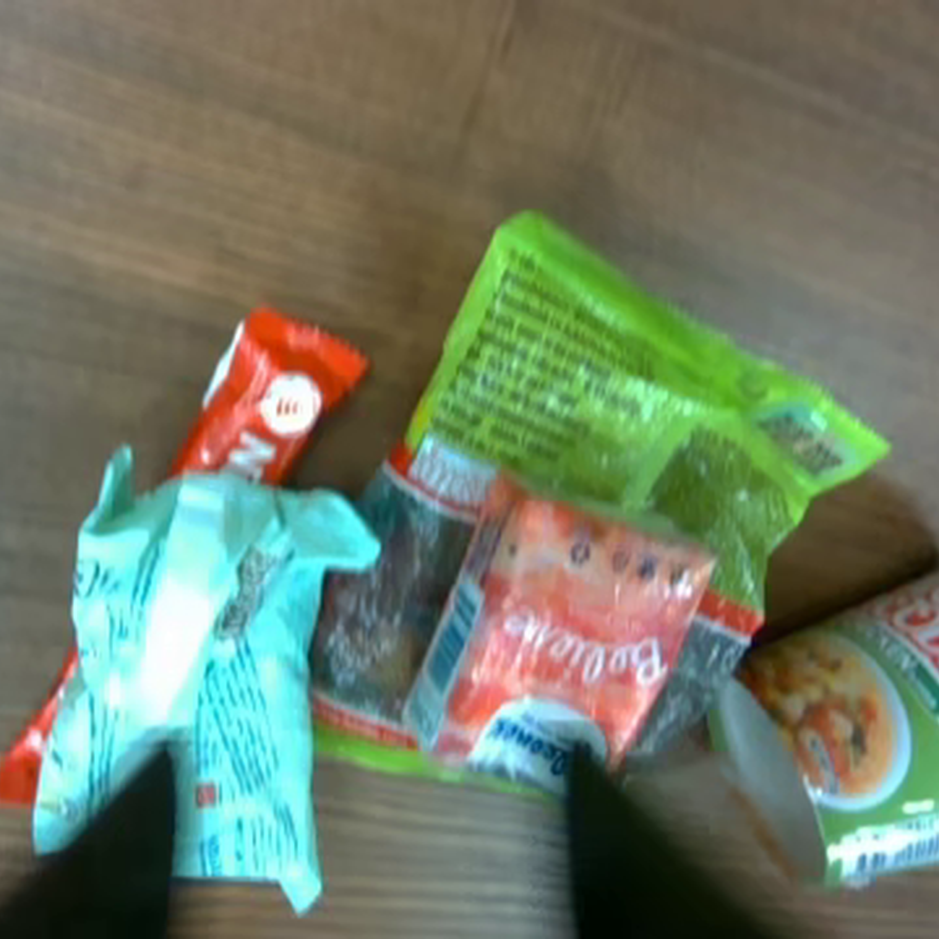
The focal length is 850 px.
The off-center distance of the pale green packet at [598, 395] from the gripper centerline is 5.5 cm right.
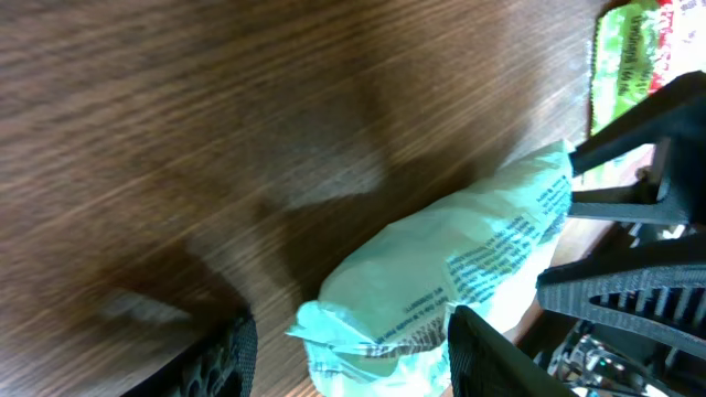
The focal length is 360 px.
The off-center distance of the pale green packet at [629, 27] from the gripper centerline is 13.0 cm right.
